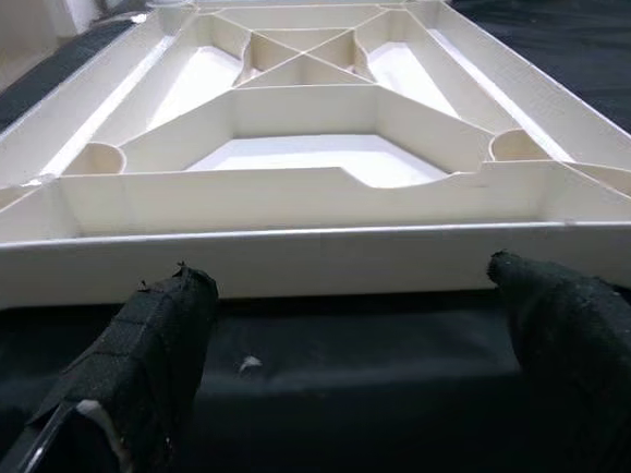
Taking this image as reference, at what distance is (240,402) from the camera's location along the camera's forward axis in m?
0.134

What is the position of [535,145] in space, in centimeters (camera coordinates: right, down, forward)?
(9.7, -4.0, 19.4)

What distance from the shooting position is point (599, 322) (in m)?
0.069

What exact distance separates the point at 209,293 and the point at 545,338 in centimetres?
6.9

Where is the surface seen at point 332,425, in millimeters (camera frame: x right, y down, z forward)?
(5, 55, 128)

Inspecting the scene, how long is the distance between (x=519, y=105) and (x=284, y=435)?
261mm

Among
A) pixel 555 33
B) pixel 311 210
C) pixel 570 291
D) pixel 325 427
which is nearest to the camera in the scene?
pixel 570 291

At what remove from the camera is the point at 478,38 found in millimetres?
360

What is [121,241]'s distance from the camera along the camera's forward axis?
5.63 inches

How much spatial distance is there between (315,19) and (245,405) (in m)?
0.411

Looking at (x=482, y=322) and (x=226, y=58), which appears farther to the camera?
(x=226, y=58)

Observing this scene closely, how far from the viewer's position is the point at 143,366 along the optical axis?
0.067m

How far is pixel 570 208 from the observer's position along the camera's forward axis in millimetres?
179

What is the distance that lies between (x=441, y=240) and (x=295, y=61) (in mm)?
207

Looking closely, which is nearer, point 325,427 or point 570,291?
point 570,291

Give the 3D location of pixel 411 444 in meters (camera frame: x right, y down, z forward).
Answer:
(0.027, 0.059, 0.125)

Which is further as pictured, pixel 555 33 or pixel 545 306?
pixel 555 33

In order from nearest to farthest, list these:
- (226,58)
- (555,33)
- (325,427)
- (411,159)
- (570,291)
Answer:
(570,291) < (325,427) < (411,159) < (226,58) < (555,33)

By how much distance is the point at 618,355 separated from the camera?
0.208 ft

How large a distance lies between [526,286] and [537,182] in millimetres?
116

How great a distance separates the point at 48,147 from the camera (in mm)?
242

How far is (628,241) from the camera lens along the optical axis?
0.484 feet

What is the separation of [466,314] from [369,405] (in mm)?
49
